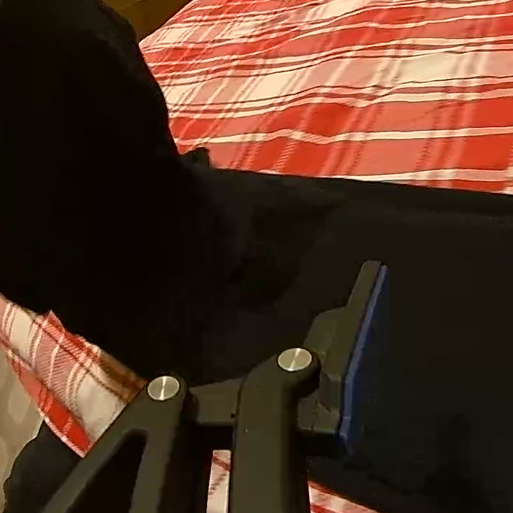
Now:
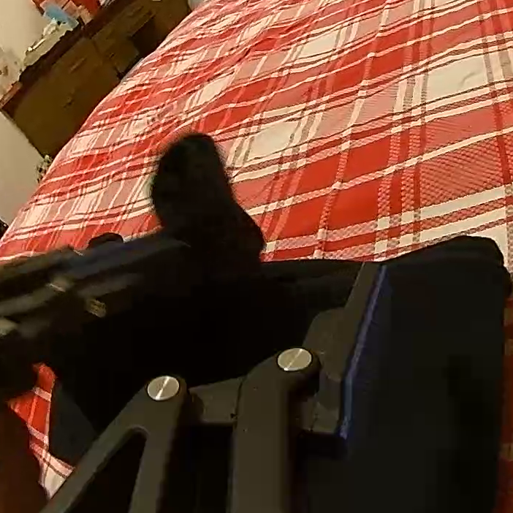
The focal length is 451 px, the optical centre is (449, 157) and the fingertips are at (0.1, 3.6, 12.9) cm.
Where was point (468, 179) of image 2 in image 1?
out of view
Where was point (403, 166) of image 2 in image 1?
out of view
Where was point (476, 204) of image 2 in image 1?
out of view
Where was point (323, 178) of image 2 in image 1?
[503, 117]
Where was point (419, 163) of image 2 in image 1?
out of view
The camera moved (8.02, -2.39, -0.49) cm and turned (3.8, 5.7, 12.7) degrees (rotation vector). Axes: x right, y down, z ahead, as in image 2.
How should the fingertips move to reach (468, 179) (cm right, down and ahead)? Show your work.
Match in image 1: out of view, so can't triangulate
Depth ≈ 22.4 cm
Right of the camera = (x - centre x) × depth / focal length = (468 - 449) × 22.4 / 451 = 0.9 cm
Down from the camera = (y - centre y) × depth / focal length = (179 - 157) × 22.4 / 451 = 1.1 cm
From the fingertips = (right, down, depth) - fingertips = (0.9, 1.1, 22.4) - (0.1, 3.6, 12.9) = (0.8, -2.5, 9.5) cm
Between the fingers? no
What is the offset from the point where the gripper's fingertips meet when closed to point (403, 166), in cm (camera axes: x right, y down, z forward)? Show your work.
Match in image 1: out of view, so can't triangulate
Depth ≈ 25.0 cm
Right of the camera = (x - centre x) × depth / focal length = (403 - 449) × 25.0 / 451 = -2.5 cm
Down from the camera = (y - centre y) × depth / focal length = (166 - 157) × 25.0 / 451 = 0.5 cm
From the fingertips = (right, down, depth) - fingertips = (-2.5, 0.5, 25.0) - (0.1, 3.6, 12.9) = (-2.6, -3.1, 12.1) cm
Between the fingers? no
